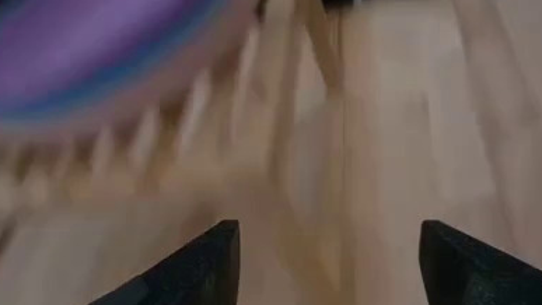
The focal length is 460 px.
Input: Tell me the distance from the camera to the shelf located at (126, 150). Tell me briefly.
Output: Around 0.259 m.
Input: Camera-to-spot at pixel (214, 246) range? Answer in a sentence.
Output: I'd say 0.089 m.
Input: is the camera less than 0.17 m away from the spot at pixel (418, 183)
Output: no
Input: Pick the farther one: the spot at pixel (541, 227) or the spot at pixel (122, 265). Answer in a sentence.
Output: It's the spot at pixel (122, 265).
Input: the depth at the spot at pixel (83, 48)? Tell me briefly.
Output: Estimated at 0.233 m.
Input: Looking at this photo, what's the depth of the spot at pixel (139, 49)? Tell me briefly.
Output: Close to 0.226 m.
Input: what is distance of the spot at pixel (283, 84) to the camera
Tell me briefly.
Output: Close to 0.259 m.
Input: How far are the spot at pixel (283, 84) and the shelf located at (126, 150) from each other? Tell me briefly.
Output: approx 0.096 m
